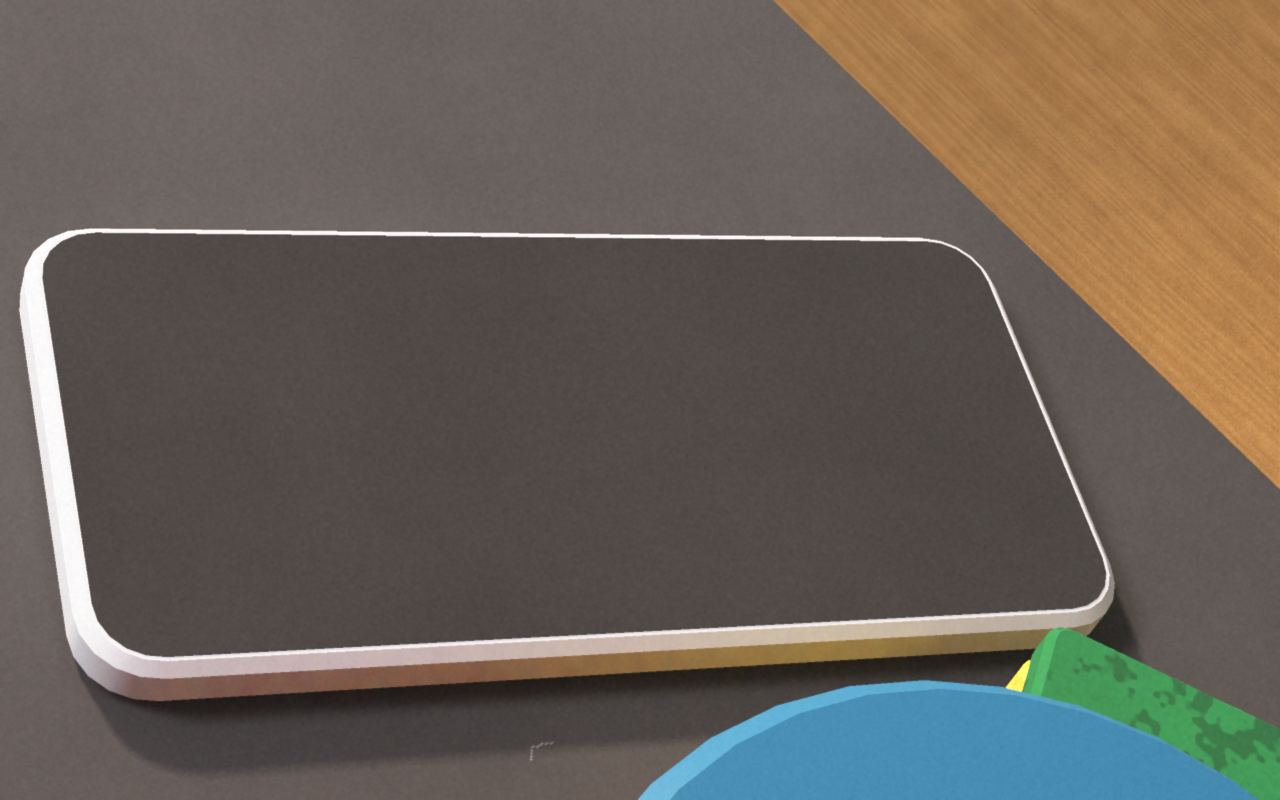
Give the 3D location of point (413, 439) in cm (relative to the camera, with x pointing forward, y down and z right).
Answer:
(33.2, 0.5, -2.9)

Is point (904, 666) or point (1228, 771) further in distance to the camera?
point (904, 666)

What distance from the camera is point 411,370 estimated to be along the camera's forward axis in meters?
0.339

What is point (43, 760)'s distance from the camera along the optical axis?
0.297 metres

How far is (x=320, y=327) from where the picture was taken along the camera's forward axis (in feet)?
1.110

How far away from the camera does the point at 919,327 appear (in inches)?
14.66

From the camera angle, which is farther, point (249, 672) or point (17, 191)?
point (17, 191)

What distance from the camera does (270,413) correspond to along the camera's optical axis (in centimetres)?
32.7

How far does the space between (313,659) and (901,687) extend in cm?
11.9

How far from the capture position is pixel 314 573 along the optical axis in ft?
1.031

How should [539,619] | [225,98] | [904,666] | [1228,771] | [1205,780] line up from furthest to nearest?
[225,98] > [904,666] > [539,619] > [1228,771] > [1205,780]

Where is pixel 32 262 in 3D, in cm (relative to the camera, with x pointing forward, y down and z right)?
(33.2, -1.8, -7.8)

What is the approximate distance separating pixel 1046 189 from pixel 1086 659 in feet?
4.364

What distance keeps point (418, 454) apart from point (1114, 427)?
0.369 ft

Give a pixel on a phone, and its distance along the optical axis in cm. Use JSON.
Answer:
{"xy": [537, 457], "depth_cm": 33.6}

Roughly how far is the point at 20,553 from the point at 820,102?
0.156 meters

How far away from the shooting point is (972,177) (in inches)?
62.69

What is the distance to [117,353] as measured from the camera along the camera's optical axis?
32.6 centimetres
